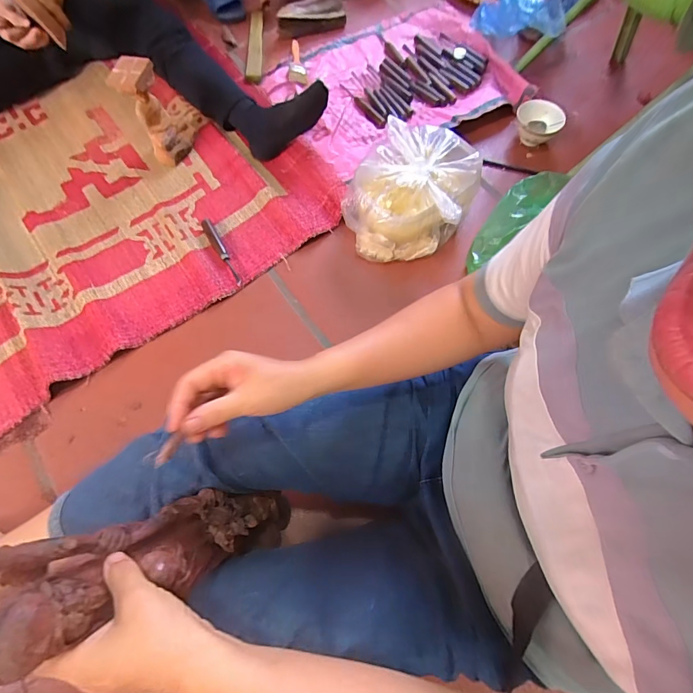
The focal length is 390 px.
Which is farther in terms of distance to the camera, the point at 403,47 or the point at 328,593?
the point at 403,47

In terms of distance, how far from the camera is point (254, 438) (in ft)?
1.386

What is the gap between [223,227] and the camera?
2.727ft

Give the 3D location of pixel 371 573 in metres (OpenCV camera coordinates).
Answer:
(0.027, 0.247, 0.421)

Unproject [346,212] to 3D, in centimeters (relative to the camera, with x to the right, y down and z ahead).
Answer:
(0.1, -26.2, 75.7)

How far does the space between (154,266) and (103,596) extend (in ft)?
2.154

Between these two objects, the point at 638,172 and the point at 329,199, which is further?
the point at 329,199

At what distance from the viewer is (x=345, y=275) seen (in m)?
0.786

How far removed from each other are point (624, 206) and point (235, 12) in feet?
4.288

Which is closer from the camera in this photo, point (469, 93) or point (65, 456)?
point (65, 456)

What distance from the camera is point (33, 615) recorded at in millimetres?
233

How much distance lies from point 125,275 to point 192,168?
11.84 inches

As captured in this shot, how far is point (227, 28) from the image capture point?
1.065 meters

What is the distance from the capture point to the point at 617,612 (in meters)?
0.207

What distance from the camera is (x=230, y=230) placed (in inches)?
32.51

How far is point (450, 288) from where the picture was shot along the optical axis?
421 mm

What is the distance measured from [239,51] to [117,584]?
4.084 ft

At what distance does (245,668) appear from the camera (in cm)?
25.6

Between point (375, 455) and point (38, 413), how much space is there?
608mm

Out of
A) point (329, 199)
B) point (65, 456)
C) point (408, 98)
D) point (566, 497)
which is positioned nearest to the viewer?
point (566, 497)

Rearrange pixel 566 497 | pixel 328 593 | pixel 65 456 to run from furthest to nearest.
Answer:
pixel 65 456, pixel 328 593, pixel 566 497

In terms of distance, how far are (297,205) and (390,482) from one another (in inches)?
24.28

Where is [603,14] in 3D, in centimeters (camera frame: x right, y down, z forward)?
(69.7, -90.0, 104.9)
